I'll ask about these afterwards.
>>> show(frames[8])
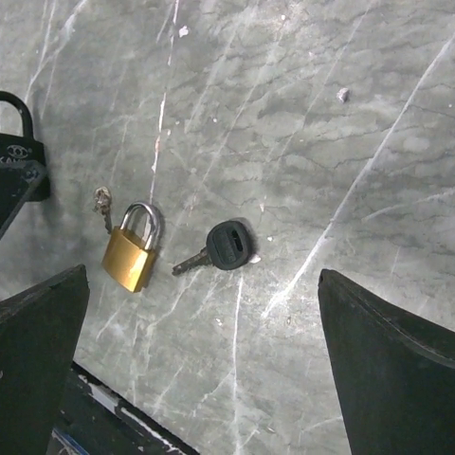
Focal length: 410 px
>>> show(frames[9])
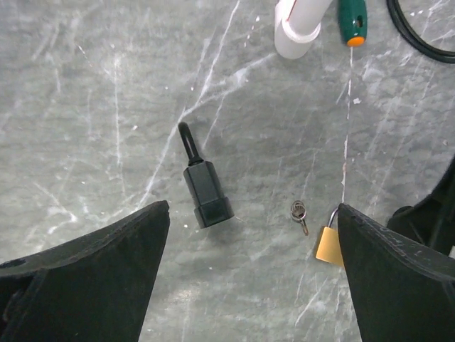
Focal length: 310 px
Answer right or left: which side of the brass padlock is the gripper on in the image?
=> left
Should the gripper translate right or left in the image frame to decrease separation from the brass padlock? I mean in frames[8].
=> left
